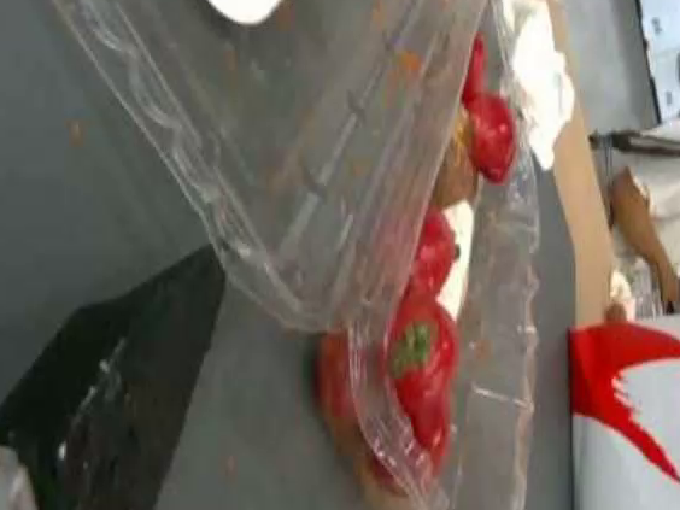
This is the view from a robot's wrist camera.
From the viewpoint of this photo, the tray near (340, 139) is 18.8 cm away.
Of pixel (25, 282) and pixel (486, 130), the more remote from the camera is pixel (486, 130).
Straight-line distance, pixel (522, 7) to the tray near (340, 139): 24.5 cm.
